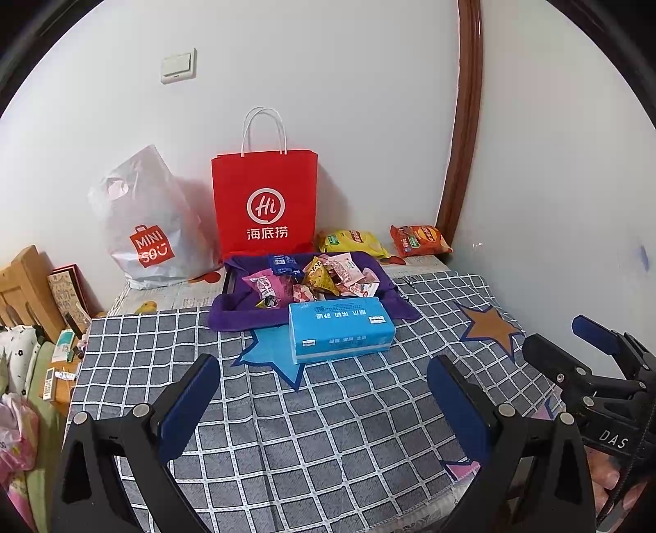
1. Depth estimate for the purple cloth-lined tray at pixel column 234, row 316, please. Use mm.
~409 mm
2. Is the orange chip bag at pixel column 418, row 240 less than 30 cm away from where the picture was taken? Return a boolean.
False
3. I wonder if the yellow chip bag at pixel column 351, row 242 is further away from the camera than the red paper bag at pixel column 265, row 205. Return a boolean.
True
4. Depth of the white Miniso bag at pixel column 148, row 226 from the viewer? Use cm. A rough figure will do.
~42 cm
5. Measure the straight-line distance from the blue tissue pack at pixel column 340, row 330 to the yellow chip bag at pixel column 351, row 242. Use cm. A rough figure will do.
~35 cm
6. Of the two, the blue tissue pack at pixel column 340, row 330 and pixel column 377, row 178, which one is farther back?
Pixel column 377, row 178
